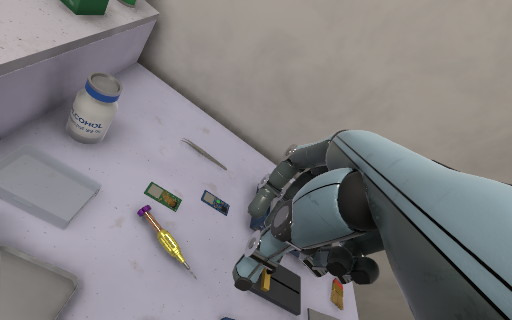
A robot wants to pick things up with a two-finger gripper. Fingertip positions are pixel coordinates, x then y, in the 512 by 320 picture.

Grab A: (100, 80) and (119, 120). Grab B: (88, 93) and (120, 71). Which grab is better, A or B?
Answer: A

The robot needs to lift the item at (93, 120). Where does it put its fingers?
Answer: [[71, 89], [122, 110]]

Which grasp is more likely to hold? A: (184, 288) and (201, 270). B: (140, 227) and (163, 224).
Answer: B

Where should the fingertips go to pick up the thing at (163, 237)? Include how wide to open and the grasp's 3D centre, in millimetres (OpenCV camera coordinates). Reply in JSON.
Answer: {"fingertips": [[155, 251], [174, 236]], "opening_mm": 38, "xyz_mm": [-133, 122, 377]}

